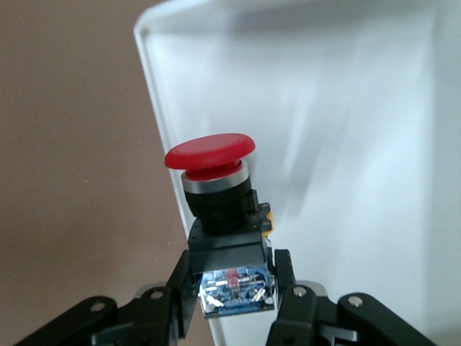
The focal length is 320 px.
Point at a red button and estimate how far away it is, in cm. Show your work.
Location: (208, 157)
Edges: (166, 166), (254, 148)
Size in the image = √((254 - 166)² + (166 - 148)²) = 90 px
Actual size ≈ 3.8 cm
Depth = focal length × actual size / size in the image = 320 × 3.8 / 90 = 13.5 cm
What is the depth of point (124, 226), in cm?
33.5
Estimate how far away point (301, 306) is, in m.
0.108
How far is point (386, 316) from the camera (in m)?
0.100
